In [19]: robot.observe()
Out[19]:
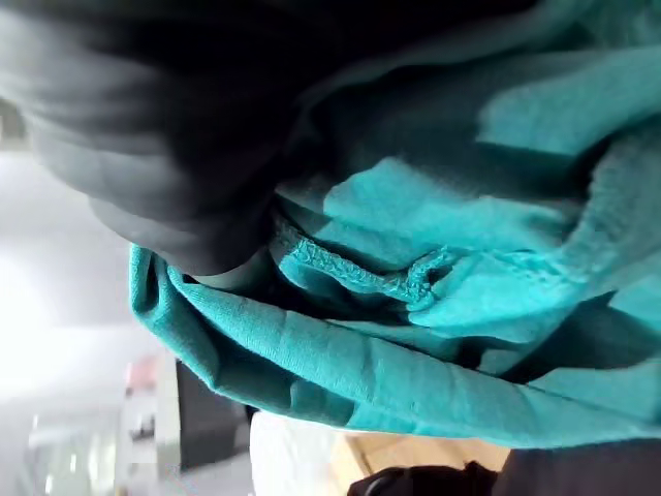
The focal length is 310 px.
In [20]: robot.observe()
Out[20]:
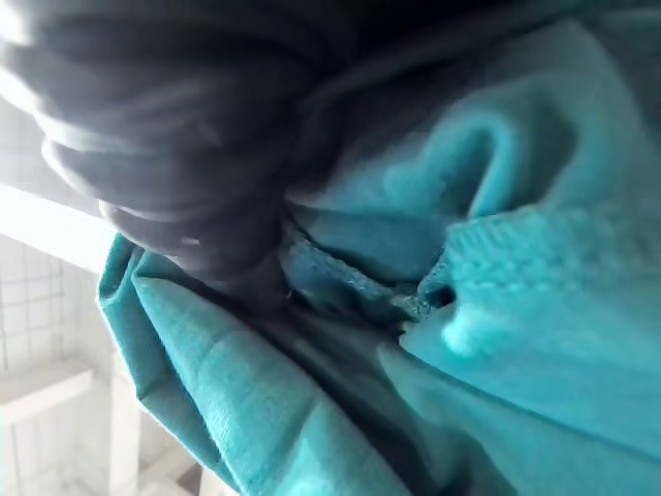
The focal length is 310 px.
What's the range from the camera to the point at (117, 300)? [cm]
8.7cm

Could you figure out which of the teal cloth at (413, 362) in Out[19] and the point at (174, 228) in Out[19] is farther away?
the teal cloth at (413, 362) in Out[19]

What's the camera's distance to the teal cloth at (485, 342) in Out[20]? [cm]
5.3cm

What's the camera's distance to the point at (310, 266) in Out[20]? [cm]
7.9cm

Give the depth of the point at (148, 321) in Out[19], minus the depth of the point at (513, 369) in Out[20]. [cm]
3.5cm

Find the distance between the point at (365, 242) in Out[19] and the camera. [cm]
9.0cm

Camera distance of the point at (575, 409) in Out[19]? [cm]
9.2cm

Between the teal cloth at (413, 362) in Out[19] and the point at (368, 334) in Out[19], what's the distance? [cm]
1.5cm

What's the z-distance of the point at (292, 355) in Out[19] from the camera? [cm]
8.8cm

